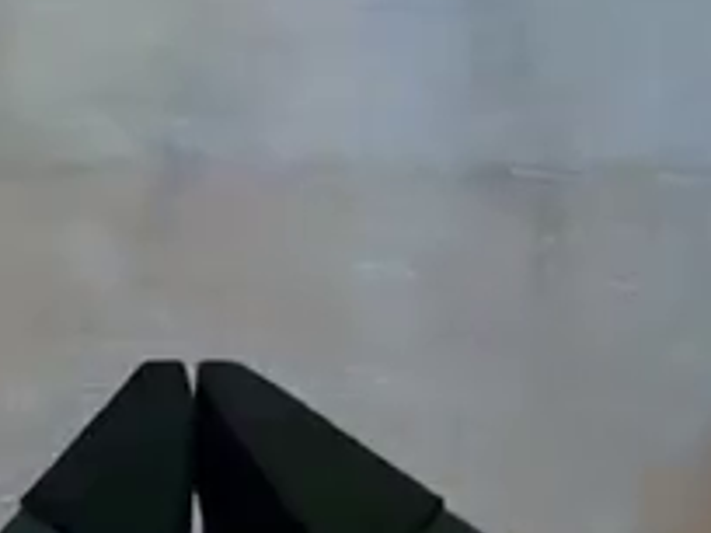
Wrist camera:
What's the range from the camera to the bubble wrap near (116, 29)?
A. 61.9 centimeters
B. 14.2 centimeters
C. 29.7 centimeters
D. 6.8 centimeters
C. 29.7 centimeters
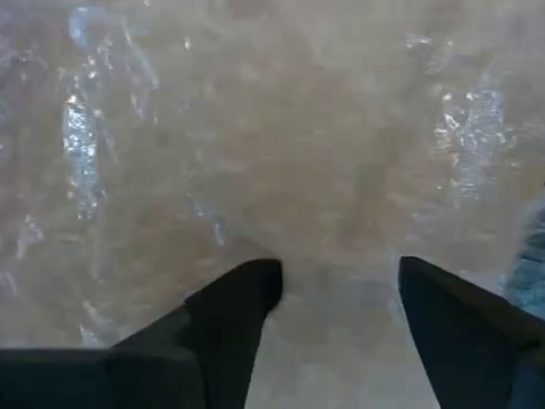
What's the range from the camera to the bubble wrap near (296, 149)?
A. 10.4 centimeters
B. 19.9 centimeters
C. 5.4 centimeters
A. 10.4 centimeters
